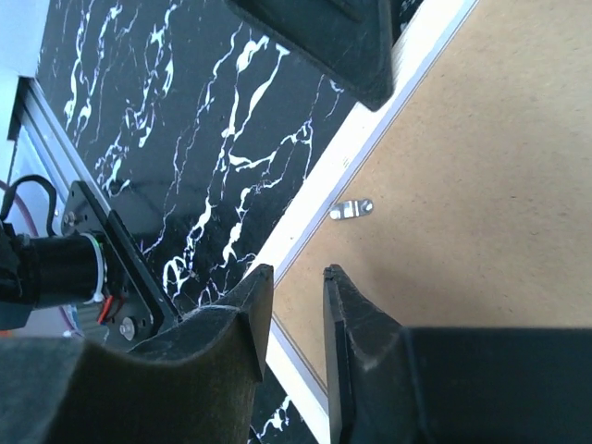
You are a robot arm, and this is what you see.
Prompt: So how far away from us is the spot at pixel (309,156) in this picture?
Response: It's about 22 centimeters away.

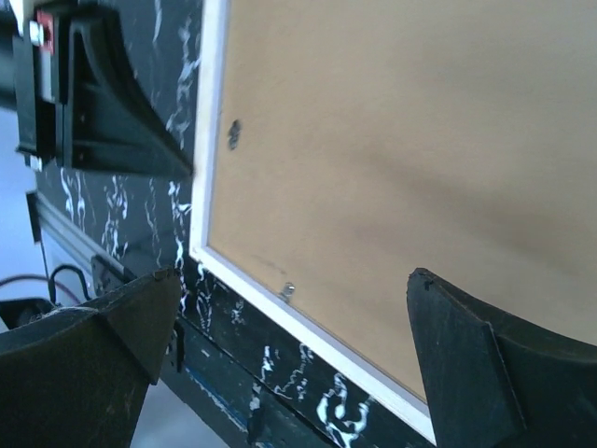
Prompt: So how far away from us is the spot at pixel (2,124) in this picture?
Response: It's about 59 centimeters away.

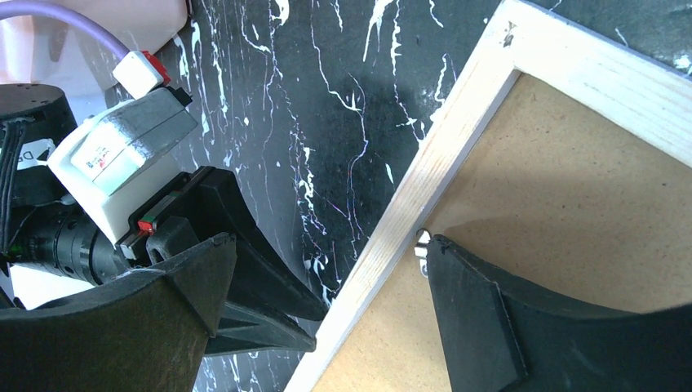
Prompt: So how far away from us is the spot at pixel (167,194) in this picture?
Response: It's about 20 centimeters away.

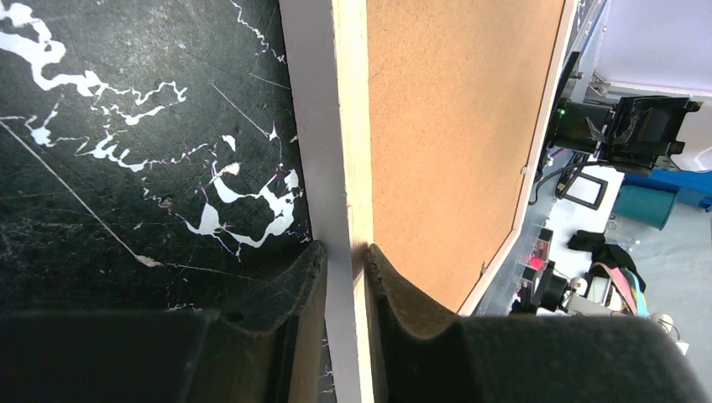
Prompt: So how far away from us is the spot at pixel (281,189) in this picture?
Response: It's about 13 centimeters away.

